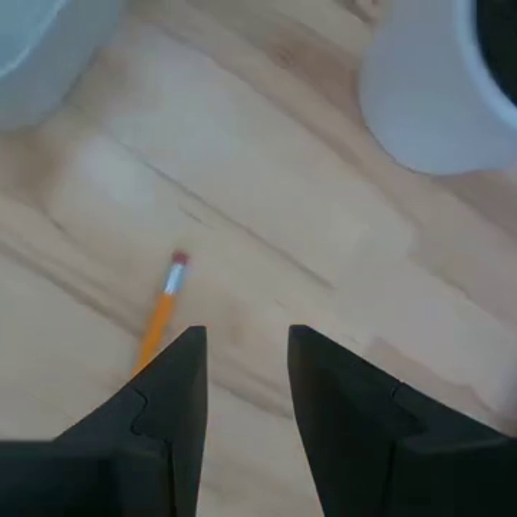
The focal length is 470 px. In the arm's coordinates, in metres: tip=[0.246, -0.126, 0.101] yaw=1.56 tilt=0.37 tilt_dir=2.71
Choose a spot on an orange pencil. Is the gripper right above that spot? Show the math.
Orange pencil: pixel (161, 316)
Where the gripper would land: (184, 294)
Error right in the image ≈ -0.011 m
Error up in the image ≈ -0.010 m
Image right, in the arm's axes = (cos(yaw), sin(yaw)) = (cos(1.56), sin(1.56)) = (0.011, 1.000)
Image up, in the arm's axes = (-sin(yaw), cos(yaw)) = (-1.000, 0.011)
Move = error right × image right + error up × image up = -0.011 × (0.011, 1.000) + (-0.010) × (-1.000, 0.011) = (0.010, -0.011) m
Goal = tip + move = (0.246, -0.126) + (0.010, -0.011) = (0.256, -0.137) m
Length of the move = √(0.010² + (-0.011)²) = 0.015 m
Lined up (within 0.02 m)? 0.015 < 0.02, so yes
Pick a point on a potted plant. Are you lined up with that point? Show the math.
Potted plant: pixel (506, 79)
Where the gripper would land: (184, 294)
Error right in the image ≈ 0.114 m
Error up in the image ≈ 0.087 m
Image right, in the arm's axes = (cos(yaw), sin(yaw)) = (cos(1.56), sin(1.56)) = (0.011, 1.000)
Image up, in the arm's axes = (-sin(yaw), cos(yaw)) = (-1.000, 0.011)
Move = error right × image right + error up × image up = 0.114 × (0.011, 1.000) + 0.087 × (-1.000, 0.011) = (-0.086, 0.115) m
Goal = tip + move = (0.246, -0.126) + (-0.086, 0.115) = (0.160, -0.011) m
Length of the move = √((-0.086)² + 0.115²) = 0.144 m
Lined up (within 0.02 m)? 0.144 ≥ 0.02, so no
